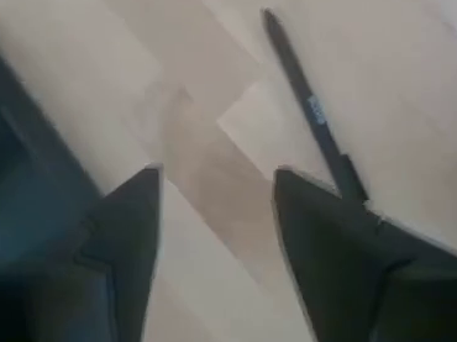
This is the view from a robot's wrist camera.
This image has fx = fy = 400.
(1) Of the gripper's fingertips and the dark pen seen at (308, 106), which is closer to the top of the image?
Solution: The dark pen seen at (308, 106)
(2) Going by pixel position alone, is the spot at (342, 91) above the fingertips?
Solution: Yes
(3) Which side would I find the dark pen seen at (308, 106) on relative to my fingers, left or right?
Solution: Right
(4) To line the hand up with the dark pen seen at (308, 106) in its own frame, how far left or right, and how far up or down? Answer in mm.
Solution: Right: 66mm, then down: 20mm
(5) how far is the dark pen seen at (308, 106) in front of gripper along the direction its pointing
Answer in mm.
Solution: 138mm
